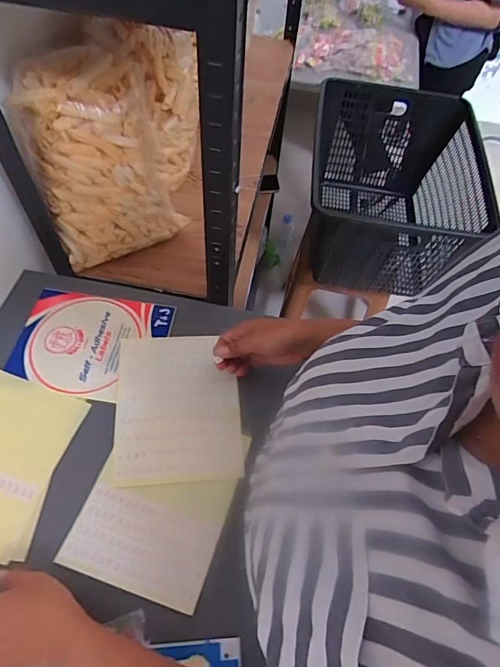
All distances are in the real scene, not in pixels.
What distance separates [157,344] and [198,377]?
78 millimetres

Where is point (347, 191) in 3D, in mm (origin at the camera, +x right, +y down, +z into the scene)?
(306, -445, 1362)

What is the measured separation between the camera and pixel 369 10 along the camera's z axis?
4.440ft

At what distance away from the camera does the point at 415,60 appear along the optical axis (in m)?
1.313

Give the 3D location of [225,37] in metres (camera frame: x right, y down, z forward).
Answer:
(-0.022, -0.262, 0.388)

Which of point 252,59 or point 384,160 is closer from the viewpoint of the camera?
point 252,59

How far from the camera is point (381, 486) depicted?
9.33 inches

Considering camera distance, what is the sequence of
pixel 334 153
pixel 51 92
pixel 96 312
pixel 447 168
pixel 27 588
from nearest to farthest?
pixel 27 588 → pixel 51 92 → pixel 96 312 → pixel 447 168 → pixel 334 153

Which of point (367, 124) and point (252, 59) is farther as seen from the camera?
point (367, 124)

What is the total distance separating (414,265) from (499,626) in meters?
0.953

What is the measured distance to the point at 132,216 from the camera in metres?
0.649

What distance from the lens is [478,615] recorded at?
0.167m

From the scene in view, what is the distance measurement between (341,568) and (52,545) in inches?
15.45

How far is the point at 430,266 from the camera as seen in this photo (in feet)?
3.327

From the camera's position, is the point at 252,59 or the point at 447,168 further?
the point at 447,168

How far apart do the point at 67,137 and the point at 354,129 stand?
0.953 meters

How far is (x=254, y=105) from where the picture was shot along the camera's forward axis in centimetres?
97.8

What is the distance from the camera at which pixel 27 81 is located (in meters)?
0.512

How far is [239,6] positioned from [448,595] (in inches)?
17.58

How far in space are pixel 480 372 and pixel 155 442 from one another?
429 mm

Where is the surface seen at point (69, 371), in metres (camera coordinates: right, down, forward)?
(-0.247, 0.052, 0.594)

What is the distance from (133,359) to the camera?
1.987 ft

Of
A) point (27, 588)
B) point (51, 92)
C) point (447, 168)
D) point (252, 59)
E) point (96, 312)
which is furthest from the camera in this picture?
point (447, 168)
